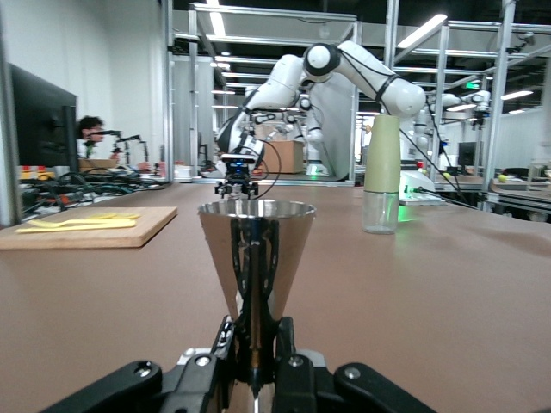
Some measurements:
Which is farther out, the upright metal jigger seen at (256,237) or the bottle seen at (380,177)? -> the bottle
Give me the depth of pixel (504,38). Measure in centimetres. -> roughly 165.1 cm
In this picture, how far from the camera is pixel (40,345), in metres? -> roughly 0.249 m
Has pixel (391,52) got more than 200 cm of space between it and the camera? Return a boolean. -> false
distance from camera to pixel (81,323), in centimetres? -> roughly 28.3 cm
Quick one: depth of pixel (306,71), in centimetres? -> roughly 113.7 cm
